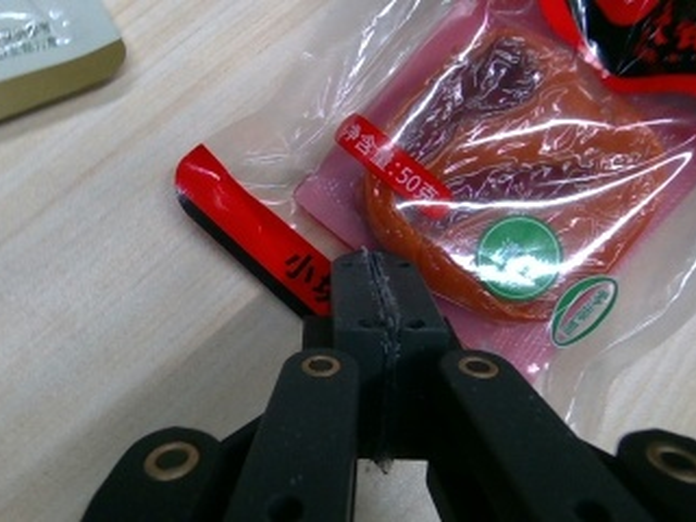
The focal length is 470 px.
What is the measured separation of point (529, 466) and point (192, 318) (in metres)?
0.079

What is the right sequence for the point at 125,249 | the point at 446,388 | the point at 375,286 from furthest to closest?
the point at 125,249, the point at 375,286, the point at 446,388

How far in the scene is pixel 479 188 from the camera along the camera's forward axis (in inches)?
3.67

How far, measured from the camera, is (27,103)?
10.9 centimetres

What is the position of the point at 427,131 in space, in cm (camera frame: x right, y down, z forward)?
(1.6, -2.5, 9.4)

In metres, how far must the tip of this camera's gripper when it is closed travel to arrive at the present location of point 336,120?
0.048

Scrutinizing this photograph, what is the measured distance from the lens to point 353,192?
98 millimetres

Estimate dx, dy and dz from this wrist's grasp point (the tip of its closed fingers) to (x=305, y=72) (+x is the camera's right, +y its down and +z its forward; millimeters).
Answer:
(-17, -59, 16)

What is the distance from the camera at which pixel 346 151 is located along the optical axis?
0.314 ft

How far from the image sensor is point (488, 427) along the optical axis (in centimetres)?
5.8

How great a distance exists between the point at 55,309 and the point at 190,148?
4.9cm

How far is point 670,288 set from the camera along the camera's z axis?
134 millimetres

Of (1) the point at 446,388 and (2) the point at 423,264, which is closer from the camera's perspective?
(1) the point at 446,388

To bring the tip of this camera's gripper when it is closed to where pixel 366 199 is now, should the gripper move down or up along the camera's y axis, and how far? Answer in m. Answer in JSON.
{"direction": "up", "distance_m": 0.020}

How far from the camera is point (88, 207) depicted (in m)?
0.109

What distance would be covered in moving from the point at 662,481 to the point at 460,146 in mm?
63

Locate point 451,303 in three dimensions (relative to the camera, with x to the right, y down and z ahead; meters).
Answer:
(0.020, 0.008, 0.095)

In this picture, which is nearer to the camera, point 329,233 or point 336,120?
point 329,233

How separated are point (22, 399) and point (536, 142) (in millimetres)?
119

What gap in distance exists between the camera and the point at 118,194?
111 mm

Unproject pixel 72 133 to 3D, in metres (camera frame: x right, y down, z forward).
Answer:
(-0.068, -0.031, 0.113)

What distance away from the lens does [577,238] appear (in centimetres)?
10.1

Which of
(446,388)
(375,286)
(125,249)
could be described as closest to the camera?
(446,388)

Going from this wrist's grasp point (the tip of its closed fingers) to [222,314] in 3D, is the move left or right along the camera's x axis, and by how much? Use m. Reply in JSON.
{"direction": "left", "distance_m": 0.034}

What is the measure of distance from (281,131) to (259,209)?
2.6cm

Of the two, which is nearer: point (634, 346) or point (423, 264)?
point (423, 264)

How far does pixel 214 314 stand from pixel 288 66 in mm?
71
